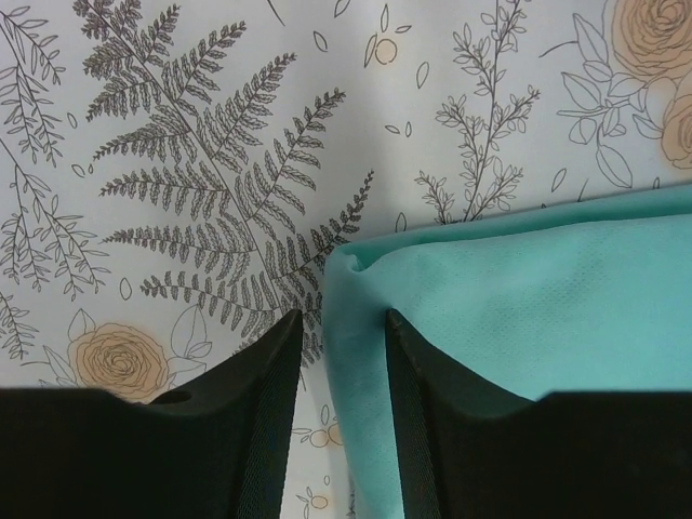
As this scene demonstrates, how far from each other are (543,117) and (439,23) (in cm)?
4.8

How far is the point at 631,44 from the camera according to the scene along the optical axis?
0.14 meters

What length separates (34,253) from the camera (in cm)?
15.8

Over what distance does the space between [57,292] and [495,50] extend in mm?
182

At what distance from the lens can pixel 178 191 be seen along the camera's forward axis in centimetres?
15.1

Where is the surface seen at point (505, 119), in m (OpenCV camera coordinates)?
(0.055, -0.050, 0.146)

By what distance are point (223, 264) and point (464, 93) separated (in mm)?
106

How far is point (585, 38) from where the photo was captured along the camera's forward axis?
13.7cm

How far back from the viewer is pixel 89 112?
0.464 feet

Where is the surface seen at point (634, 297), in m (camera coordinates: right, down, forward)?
(0.106, 0.012, 0.155)

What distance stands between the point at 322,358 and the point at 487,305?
0.07 meters

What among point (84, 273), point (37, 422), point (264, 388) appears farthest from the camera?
point (84, 273)

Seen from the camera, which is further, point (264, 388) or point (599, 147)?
point (599, 147)

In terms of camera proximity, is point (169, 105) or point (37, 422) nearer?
point (37, 422)

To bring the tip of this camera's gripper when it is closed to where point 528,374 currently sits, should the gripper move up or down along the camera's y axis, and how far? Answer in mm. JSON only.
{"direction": "down", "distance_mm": 24}

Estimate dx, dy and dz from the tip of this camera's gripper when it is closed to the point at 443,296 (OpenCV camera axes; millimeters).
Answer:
(36, -8, 3)

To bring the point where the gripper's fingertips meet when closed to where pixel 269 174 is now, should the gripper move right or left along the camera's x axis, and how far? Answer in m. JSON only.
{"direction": "left", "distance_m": 0.026}

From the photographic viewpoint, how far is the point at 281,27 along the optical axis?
5.29 inches

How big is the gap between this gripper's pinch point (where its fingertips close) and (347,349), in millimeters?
16

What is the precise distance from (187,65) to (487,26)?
9.8 centimetres

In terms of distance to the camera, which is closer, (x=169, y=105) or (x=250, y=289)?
(x=169, y=105)

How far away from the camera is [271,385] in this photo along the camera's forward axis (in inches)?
3.50

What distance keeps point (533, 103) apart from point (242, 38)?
0.325 ft

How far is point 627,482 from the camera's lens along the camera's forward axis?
0.03 m

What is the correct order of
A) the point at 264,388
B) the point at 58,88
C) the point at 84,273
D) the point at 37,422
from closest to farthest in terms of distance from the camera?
the point at 37,422 < the point at 264,388 < the point at 58,88 < the point at 84,273

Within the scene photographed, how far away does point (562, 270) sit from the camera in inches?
5.88

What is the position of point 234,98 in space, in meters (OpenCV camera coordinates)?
(-0.038, -0.055, 0.141)
